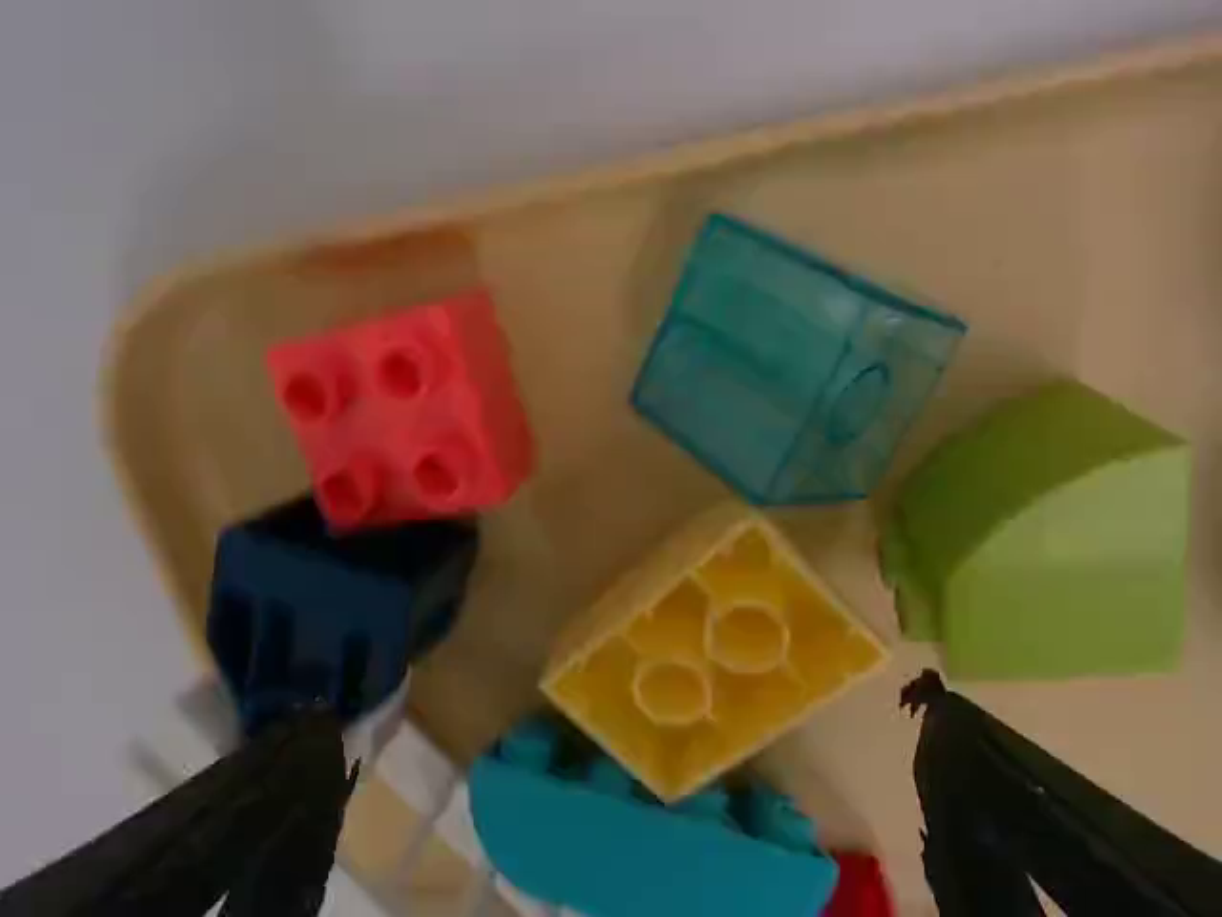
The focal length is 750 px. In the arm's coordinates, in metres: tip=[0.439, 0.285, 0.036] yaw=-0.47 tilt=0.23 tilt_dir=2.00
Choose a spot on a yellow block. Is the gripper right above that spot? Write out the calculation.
Yellow block: at (716, 650)
Where the gripper would land: (662, 626)
Gap right in the picture ≈ 0.009 m
Gap up in the picture ≈ -0.002 m
Picture right, in the arm's axes = (cos(yaw), sin(yaw)) = (cos(-0.47), sin(-0.47)) = (0.892, -0.453)
Picture up, in the arm's axes = (-sin(yaw), cos(yaw)) = (0.453, 0.892)
Move = gap right × picture right + gap up × picture up = 0.009 × (0.892, -0.453) + (-0.002) × (0.453, 0.892) = (0.007, -0.006) m
Target = tip + move = (0.439, 0.285) + (0.007, -0.006) = (0.446, 0.279) m
Distance to move = √(0.007² + (-0.006)²) = 0.009 m
Lined up (within 0.02 m)? 0.009 < 0.02, so yes
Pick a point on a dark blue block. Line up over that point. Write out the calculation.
Dark blue block: at (316, 612)
Where the gripper would land: (662, 626)
Gap right in the picture ≈ -0.055 m
Gap up in the picture ≈ 0.003 m
Picture right, in the arm's axes = (cos(yaw), sin(yaw)) = (cos(-0.47), sin(-0.47)) = (0.892, -0.453)
Picture up, in the arm's axes = (-sin(yaw), cos(yaw)) = (0.453, 0.892)
Move = gap right × picture right + gap up × picture up = -0.055 × (0.892, -0.453) + 0.003 × (0.453, 0.892) = (-0.048, 0.028) m
Target = tip + move = (0.439, 0.285) + (-0.048, 0.028) = (0.391, 0.313) m
Distance to move = √((-0.048)² + 0.028²) = 0.056 m
Lined up already (within 0.02 m)? 0.056 ≥ 0.02, so no
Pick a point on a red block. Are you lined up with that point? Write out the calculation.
Red block: at (405, 407)
Where the gripper would land: (662, 626)
Gap right in the picture ≈ -0.042 m
Gap up in the picture ≈ 0.035 m
Picture right, in the arm's axes = (cos(yaw), sin(yaw)) = (cos(-0.47), sin(-0.47)) = (0.892, -0.453)
Picture up, in the arm's axes = (-sin(yaw), cos(yaw)) = (0.453, 0.892)
Move = gap right × picture right + gap up × picture up = -0.042 × (0.892, -0.453) + 0.035 × (0.453, 0.892) = (-0.022, 0.050) m
Target = tip + move = (0.439, 0.285) + (-0.022, 0.050) = (0.417, 0.335) m
Distance to move = √((-0.022)² + 0.050²) = 0.055 m
Lined up (within 0.02 m)? 0.055 ≥ 0.02, so no
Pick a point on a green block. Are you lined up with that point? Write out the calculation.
Green block: at (1051, 537)
Where the gripper would land: (662, 626)
Gap right in the picture ≈ 0.054 m
Gap up in the picture ≈ 0.022 m
Picture right, in the arm's axes = (cos(yaw), sin(yaw)) = (cos(-0.47), sin(-0.47)) = (0.892, -0.453)
Picture up, in the arm's axes = (-sin(yaw), cos(yaw)) = (0.453, 0.892)
Move = gap right × picture right + gap up × picture up = 0.054 × (0.892, -0.453) + 0.022 × (0.453, 0.892) = (0.058, -0.005) m
Target = tip + move = (0.439, 0.285) + (0.058, -0.005) = (0.497, 0.280) m
Distance to move = √(0.058² + (-0.005)²) = 0.058 m
Lined up (within 0.02 m)? 0.058 ≥ 0.02, so no
